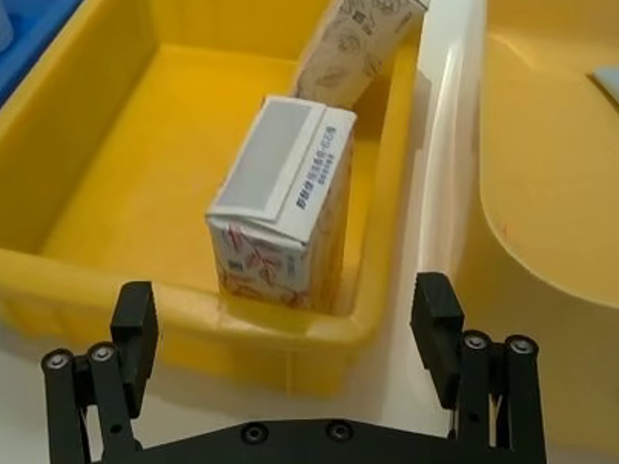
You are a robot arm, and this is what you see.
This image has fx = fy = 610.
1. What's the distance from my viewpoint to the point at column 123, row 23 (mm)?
335
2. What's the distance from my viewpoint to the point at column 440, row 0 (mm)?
441
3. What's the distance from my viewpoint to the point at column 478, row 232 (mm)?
177
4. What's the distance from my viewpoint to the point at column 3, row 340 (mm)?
265
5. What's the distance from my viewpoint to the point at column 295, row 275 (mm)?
188
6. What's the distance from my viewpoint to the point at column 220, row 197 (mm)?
183
